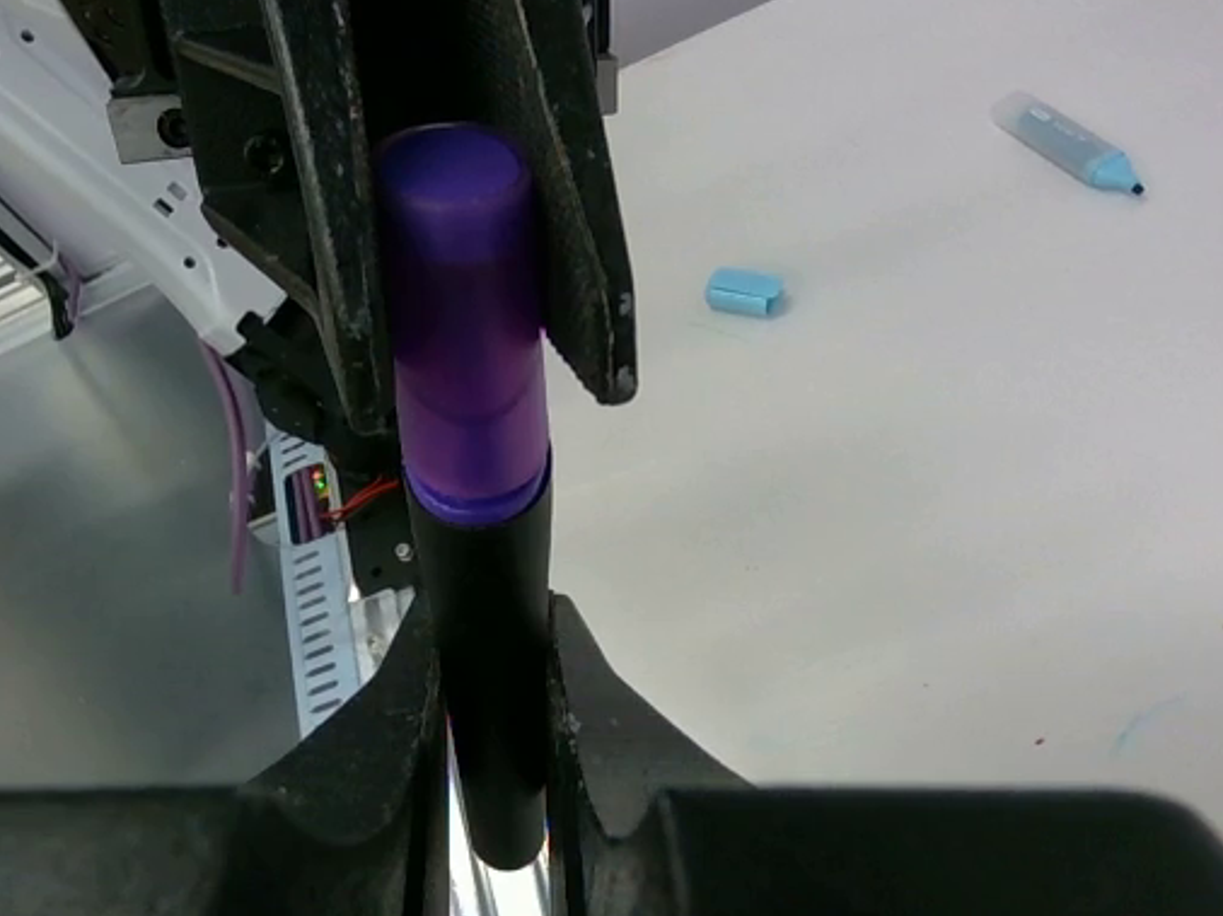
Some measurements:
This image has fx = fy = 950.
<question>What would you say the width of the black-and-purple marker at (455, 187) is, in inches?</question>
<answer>Maybe 0.6 in.</answer>
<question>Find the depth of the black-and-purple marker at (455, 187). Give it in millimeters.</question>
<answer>Approximately 77 mm.</answer>
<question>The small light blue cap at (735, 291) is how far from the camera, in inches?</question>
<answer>Somewhere near 21.6 in.</answer>
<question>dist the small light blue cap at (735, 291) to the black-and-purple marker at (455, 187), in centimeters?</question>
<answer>Estimated: 49.7 cm.</answer>
